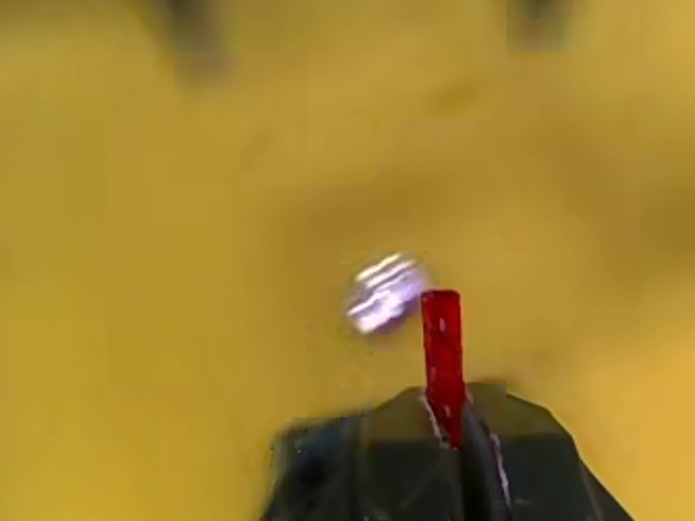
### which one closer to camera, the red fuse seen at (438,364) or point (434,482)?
Should be point (434,482).

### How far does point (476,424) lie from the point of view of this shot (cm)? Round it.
8 cm.

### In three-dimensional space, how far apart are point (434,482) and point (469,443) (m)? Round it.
Roughly 0.01 m in a straight line.

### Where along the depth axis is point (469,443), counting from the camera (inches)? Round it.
About 3 in.

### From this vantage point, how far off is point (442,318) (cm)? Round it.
Approximately 10 cm.

